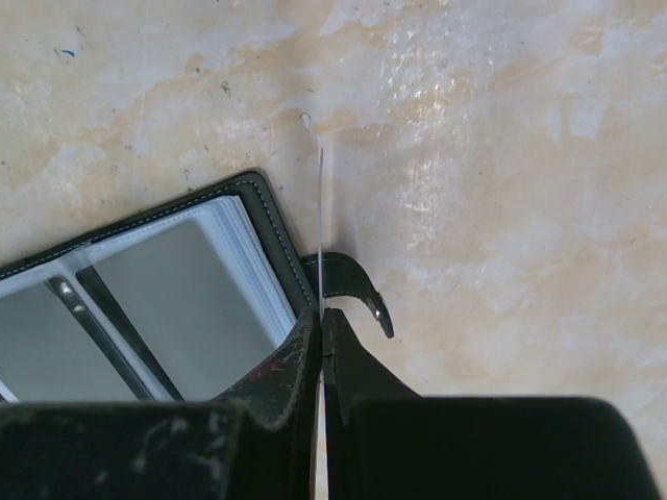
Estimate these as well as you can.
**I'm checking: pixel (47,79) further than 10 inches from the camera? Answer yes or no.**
No

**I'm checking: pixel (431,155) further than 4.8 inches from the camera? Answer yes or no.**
Yes

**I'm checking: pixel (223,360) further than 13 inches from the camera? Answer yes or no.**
No

